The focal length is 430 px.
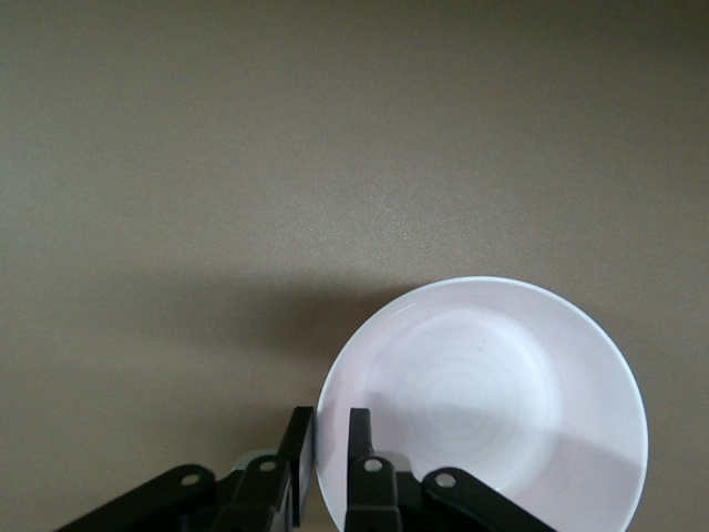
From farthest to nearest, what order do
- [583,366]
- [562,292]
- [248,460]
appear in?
[562,292] > [583,366] > [248,460]

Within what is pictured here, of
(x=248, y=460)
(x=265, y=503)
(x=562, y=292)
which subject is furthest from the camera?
(x=562, y=292)

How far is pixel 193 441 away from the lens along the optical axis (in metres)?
0.195

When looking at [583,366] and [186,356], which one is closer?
[583,366]

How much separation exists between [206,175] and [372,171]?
0.076 metres

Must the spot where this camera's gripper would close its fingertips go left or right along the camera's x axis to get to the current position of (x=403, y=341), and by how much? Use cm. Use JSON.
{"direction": "right", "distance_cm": 3.0}

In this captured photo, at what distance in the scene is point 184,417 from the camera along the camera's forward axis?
195 millimetres

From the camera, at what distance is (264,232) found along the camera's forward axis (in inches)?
7.69

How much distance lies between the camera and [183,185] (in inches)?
7.71

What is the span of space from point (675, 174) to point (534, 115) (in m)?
0.069

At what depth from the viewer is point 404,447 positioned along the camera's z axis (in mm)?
182

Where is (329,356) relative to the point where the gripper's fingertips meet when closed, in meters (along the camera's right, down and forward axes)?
(-0.003, -0.023, 0.031)

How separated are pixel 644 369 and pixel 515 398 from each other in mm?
65

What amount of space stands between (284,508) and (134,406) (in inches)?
4.73

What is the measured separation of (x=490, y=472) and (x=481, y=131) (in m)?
0.150

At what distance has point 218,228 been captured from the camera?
196 mm

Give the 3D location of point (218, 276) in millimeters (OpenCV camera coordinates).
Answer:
(-63, 3, 195)

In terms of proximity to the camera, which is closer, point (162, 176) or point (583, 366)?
point (583, 366)

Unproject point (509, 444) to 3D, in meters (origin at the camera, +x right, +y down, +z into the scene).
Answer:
(0.064, 0.074, 0.181)

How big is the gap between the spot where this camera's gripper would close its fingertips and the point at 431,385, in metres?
0.047

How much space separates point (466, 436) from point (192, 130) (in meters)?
0.183

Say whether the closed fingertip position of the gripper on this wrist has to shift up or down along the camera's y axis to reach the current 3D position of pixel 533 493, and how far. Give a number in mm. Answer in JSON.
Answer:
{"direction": "down", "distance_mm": 27}

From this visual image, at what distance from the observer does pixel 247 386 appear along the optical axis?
0.195 metres

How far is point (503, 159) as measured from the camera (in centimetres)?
19.4

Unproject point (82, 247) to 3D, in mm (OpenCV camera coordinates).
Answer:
(-127, -11, 196)

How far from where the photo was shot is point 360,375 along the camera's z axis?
0.180 m

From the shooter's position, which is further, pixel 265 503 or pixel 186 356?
pixel 186 356
